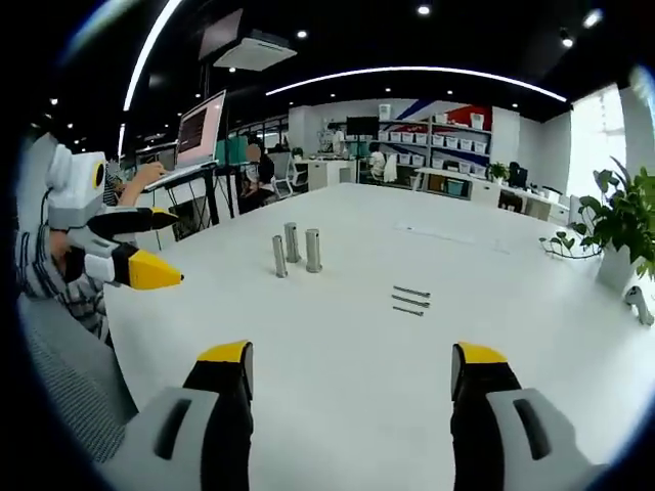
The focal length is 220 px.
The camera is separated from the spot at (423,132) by 443 cm.
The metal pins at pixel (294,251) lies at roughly 36 cm from the camera.
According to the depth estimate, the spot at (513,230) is 55 cm from the camera.
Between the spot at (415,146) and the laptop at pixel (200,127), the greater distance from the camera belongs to the spot at (415,146).
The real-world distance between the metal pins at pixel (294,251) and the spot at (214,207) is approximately 61 cm.
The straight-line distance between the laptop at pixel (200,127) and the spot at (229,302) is 67 cm.
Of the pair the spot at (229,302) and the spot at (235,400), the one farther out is the spot at (229,302).
